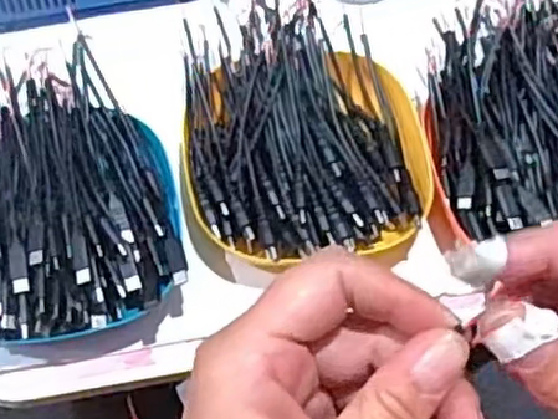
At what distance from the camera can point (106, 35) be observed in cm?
49.1

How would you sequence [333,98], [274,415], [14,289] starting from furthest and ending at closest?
[333,98], [14,289], [274,415]

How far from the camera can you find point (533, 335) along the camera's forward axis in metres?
0.230

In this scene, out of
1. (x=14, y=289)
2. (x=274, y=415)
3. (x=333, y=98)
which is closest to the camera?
(x=274, y=415)

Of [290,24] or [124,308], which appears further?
[290,24]

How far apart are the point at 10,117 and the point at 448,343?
31.1 cm

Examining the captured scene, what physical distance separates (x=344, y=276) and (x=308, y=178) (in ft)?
0.724

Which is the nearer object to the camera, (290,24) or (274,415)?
(274,415)

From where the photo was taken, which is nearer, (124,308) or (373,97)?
(124,308)

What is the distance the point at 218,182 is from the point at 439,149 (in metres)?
0.128

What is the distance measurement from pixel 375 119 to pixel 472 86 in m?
0.058

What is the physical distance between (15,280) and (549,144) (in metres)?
0.306

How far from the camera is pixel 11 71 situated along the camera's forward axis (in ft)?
1.536

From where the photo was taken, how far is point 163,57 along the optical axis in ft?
1.619

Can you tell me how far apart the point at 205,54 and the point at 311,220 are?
12.8 cm

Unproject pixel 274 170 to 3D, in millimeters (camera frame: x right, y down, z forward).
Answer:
(-3, -22, 465)

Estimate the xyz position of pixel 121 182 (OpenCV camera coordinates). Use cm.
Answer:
(-9.0, -1.6, 45.9)

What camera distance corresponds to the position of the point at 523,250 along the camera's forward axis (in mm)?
233

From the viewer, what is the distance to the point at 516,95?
48.5 centimetres

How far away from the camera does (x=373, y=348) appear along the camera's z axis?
254mm

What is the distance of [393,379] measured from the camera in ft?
0.783

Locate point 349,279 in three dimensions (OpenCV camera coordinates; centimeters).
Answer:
(2.1, 2.0, 24.3)

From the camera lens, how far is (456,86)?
1.591 feet
